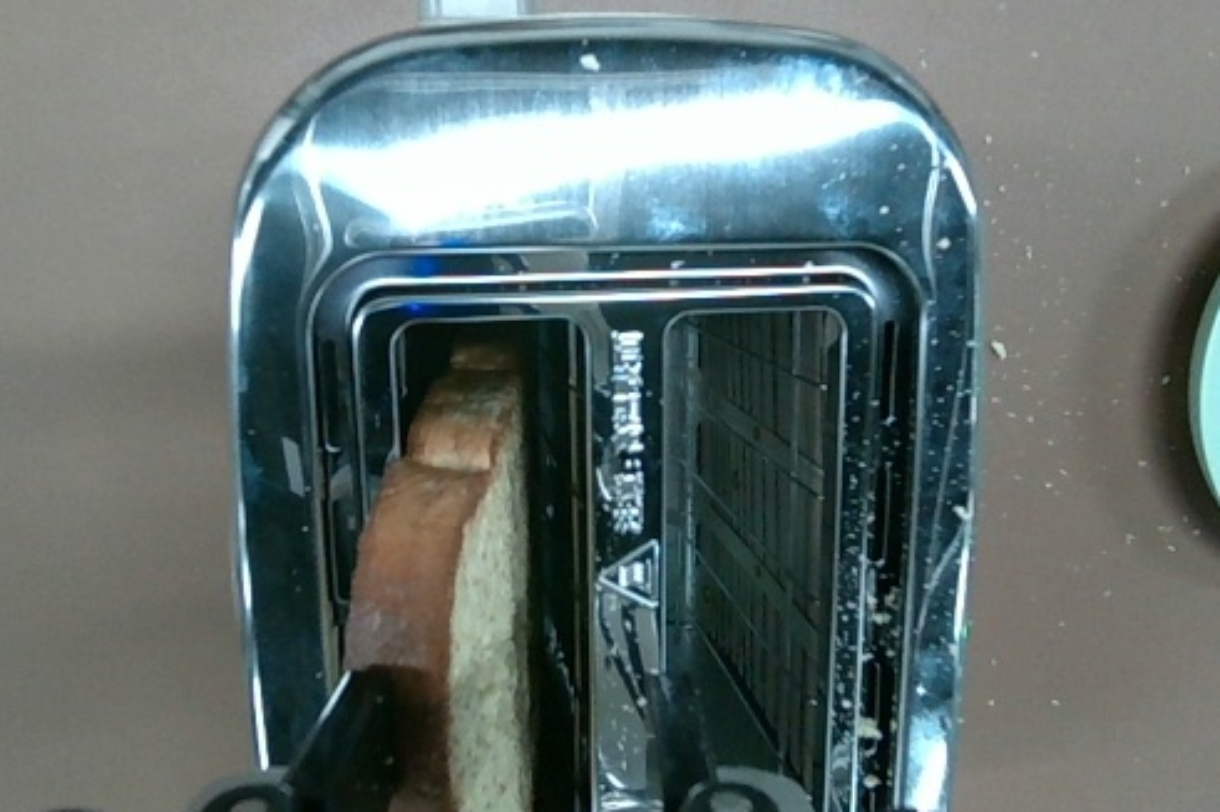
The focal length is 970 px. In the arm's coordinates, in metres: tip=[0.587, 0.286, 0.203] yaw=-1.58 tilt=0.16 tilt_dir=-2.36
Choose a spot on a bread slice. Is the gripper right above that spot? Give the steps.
Bread slice: pixel (450, 636)
Spot straight below the gripper: (512, 685)
Offset right in the picture ≈ -0.009 m
Offset up in the picture ≈ 0.022 m
Picture right, in the arm's axes = (cos(yaw), sin(yaw)) = (cos(-1.58), sin(-1.58)) = (-0.009, -1.000)
Picture up, in the arm's axes = (-sin(yaw), cos(yaw)) = (1.000, -0.009)
Move = offset right × picture right + offset up × picture up = -0.009 × (-0.009, -1.000) + 0.022 × (1.000, -0.009) = (0.022, 0.009) m
New position = tip + move = (0.587, 0.286) + (0.022, 0.009) = (0.609, 0.295) m
Length of the move = √(0.022² + 0.009²) = 0.024 m
Lined up (within 0.02 m)? 0.024 ≥ 0.02, so no
